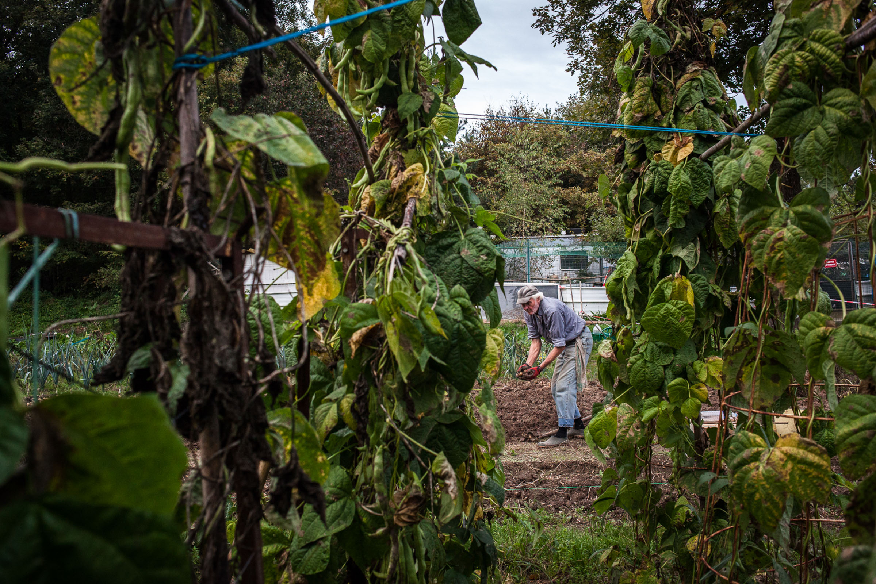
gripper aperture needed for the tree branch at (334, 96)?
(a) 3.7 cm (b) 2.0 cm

b

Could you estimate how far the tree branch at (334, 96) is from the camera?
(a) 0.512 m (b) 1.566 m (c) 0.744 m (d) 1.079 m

b

